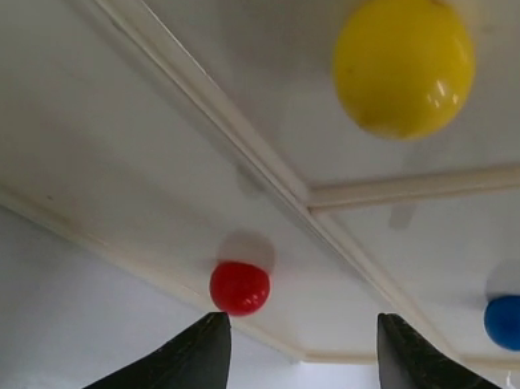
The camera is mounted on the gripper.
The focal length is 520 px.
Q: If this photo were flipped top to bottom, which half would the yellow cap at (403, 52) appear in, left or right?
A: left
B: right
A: B: right
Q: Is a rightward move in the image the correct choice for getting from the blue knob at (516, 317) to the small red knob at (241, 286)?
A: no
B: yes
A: A: no
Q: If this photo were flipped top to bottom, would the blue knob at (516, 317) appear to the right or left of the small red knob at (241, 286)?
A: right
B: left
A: A: right
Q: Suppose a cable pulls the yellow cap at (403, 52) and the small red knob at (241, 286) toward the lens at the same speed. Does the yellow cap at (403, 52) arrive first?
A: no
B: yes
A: B: yes
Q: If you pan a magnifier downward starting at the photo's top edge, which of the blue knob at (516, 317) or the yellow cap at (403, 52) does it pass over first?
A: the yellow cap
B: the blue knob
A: A: the yellow cap
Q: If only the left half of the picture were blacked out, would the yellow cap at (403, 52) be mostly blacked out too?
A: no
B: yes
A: A: no
